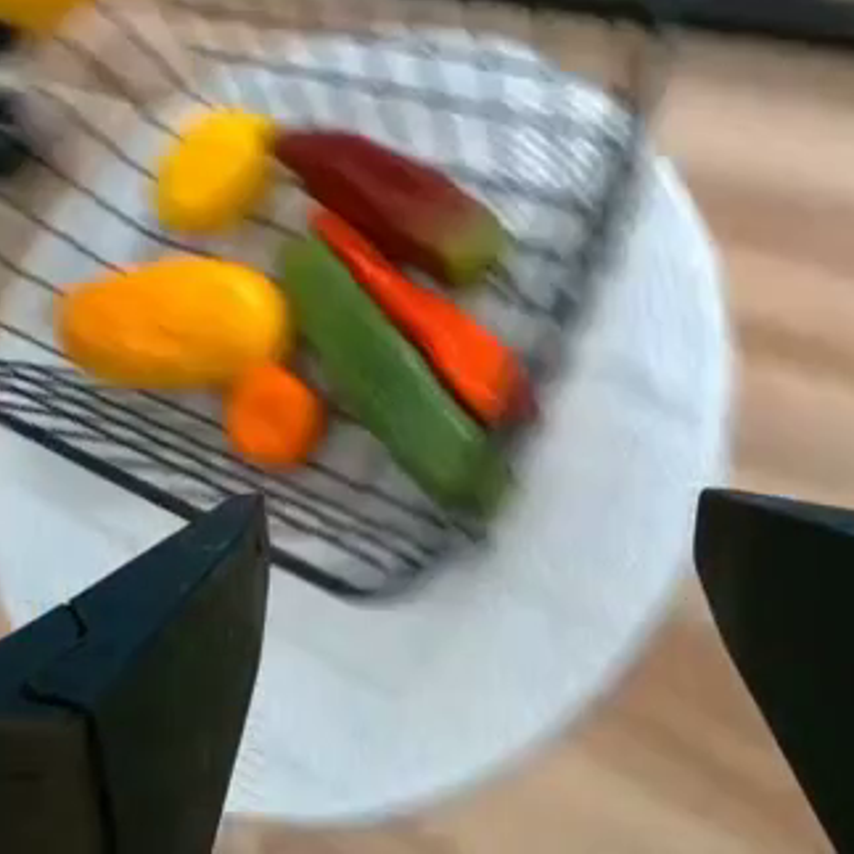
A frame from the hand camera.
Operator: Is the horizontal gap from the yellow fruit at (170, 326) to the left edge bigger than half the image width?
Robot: no
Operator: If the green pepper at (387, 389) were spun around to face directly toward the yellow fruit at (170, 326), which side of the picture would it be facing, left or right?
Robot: left
